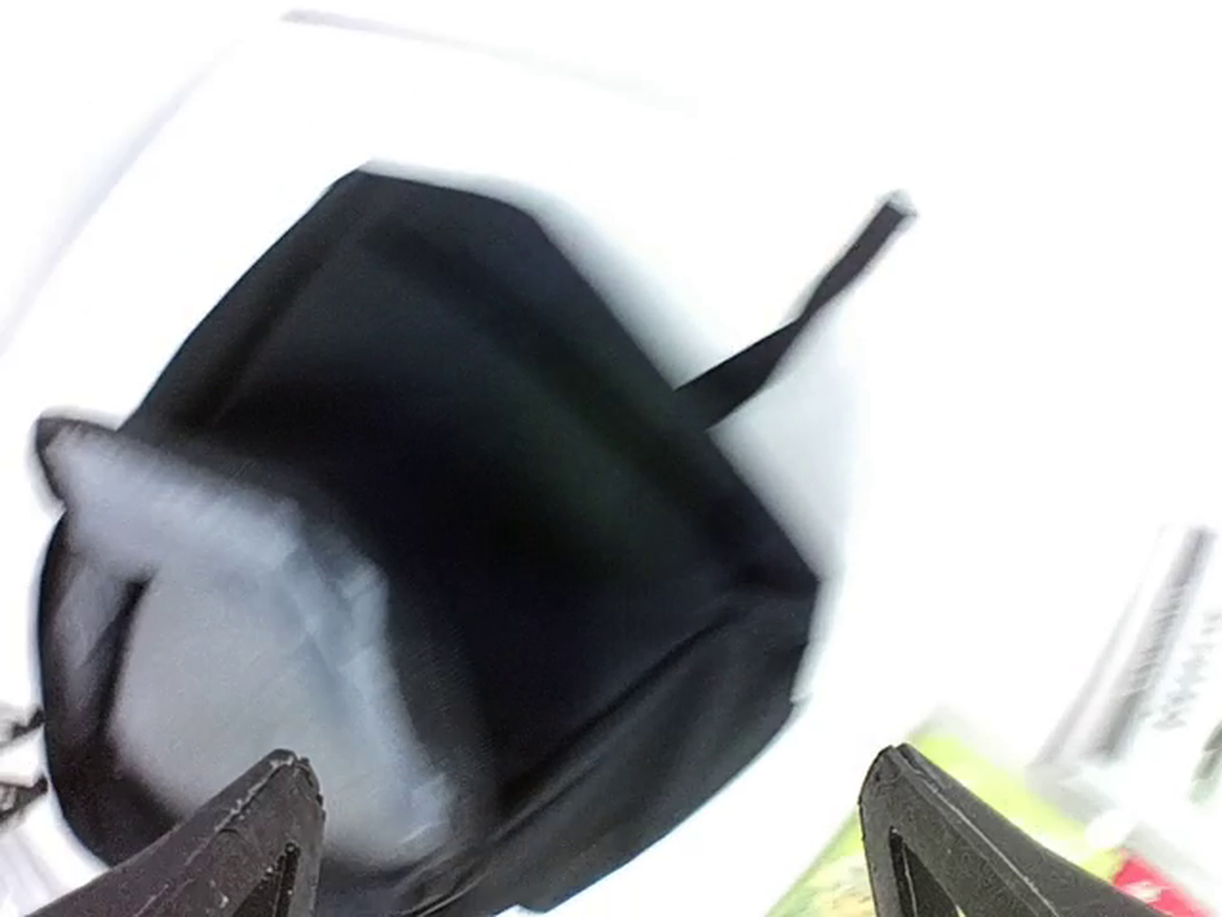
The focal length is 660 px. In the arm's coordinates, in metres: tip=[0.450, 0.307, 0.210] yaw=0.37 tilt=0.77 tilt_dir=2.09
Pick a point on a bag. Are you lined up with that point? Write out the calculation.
Bag: pixel (409, 533)
Spot straight below the gripper: (664, 705)
Gap right in the picture ≈ -0.115 m
Gap up in the picture ≈ 0.077 m
Picture right, in the arm's axes = (cos(yaw), sin(yaw)) = (cos(0.37), sin(0.37)) = (0.932, 0.362)
Picture up, in the arm's axes = (-sin(yaw), cos(yaw)) = (-0.362, 0.932)
Move = gap right * picture right + gap up * picture up = -0.115 * (0.932, 0.362) + 0.077 * (-0.362, 0.932) = (-0.135, 0.030) m
Goal = tip + move = (0.450, 0.307) + (-0.135, 0.030) = (0.315, 0.337) m
Length of the move = sqrt((-0.135)^2 + 0.030^2) = 0.138 m
Lined up (within 0.02 m)? 0.138 >= 0.02, so no
